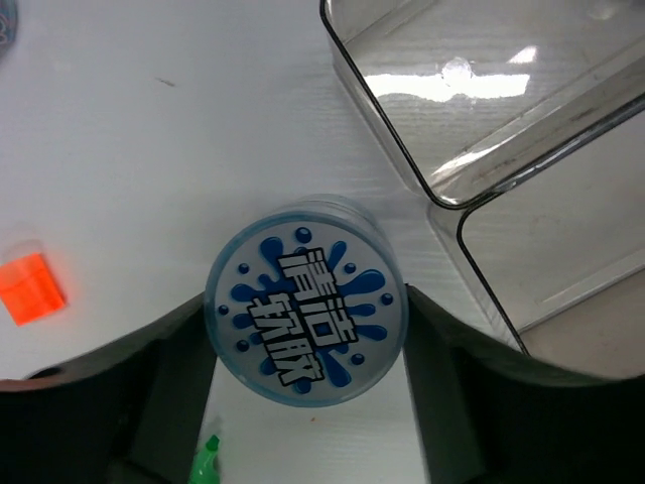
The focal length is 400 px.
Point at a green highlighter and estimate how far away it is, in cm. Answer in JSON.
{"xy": [209, 451], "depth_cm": 20.4}
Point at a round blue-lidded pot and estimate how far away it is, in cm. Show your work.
Pixel: (305, 296)
Endpoints: (263, 219), (352, 398)
Apparent size = √((352 - 263)² + (398 - 219)²) = 200 px
Physical size ≈ 6.3 cm
Depth = focal length × physical size / apparent size = 400 × 6.3 / 200 = 12.6 cm
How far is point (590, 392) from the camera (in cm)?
4.3
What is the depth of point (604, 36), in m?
0.16
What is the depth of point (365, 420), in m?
0.21
